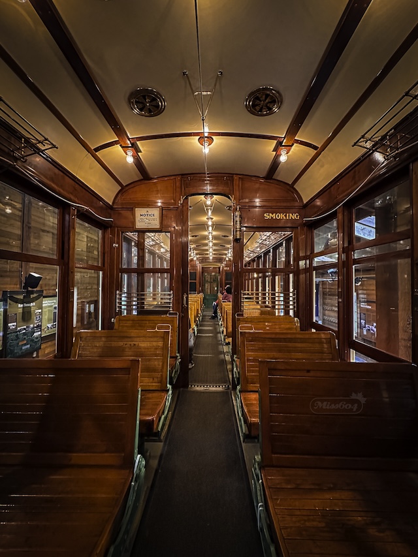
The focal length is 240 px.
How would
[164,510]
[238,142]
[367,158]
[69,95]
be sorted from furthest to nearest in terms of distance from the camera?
[238,142], [367,158], [69,95], [164,510]

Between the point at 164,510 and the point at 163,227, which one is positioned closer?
the point at 164,510

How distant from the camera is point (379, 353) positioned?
2.18 meters

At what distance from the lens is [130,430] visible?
1236 millimetres

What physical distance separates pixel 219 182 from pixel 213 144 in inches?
34.1

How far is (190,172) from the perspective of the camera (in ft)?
11.7

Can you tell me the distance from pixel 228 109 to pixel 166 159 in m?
1.18

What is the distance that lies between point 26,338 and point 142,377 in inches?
46.2

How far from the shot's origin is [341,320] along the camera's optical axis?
273 cm

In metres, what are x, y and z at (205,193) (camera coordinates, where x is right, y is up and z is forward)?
(-0.05, 1.30, 3.64)

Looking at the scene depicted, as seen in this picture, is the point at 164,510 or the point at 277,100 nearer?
the point at 164,510

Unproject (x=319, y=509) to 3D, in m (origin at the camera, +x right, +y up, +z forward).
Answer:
(0.46, -0.96, 0.99)

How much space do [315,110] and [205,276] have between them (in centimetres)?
1428

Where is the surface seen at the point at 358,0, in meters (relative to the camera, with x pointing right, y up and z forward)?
(0.80, 1.49, 1.28)

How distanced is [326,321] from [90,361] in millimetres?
3027

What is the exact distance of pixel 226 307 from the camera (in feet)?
18.1

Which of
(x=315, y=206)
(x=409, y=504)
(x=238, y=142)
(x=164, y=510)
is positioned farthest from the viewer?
(x=315, y=206)

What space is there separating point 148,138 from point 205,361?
12.0ft

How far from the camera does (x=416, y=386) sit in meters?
1.25

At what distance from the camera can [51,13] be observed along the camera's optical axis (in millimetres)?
1343

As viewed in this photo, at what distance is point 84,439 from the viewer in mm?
1231

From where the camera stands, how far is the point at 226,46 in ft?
5.19
